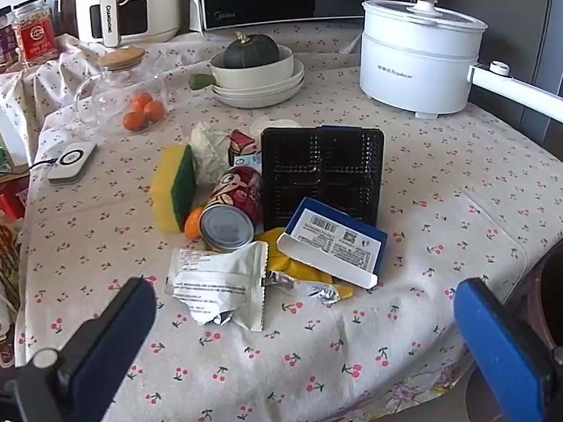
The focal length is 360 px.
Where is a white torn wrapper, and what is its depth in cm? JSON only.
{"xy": [218, 284], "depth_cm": 28.2}
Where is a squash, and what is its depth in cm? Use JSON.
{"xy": [249, 52], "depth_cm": 57.6}
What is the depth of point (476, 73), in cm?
54.1
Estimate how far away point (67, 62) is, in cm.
57.6
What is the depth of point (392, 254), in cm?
33.8
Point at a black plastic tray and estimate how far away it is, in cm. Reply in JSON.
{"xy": [322, 171], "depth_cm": 34.7}
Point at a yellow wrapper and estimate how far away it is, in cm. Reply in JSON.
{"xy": [302, 273], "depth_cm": 30.9}
